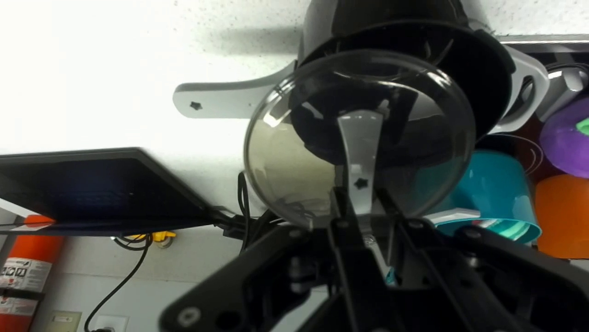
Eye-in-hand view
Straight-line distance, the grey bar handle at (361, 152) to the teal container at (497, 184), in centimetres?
Approx. 21.9cm.
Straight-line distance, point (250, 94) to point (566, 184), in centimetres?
Approx. 35.8cm.
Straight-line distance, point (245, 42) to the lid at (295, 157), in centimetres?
Approx. 12.7cm.
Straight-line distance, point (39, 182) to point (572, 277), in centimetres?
Approx. 60.3cm.
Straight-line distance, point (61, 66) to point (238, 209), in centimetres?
Approx. 35.1cm.
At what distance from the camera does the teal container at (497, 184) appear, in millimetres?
Approx. 314mm.
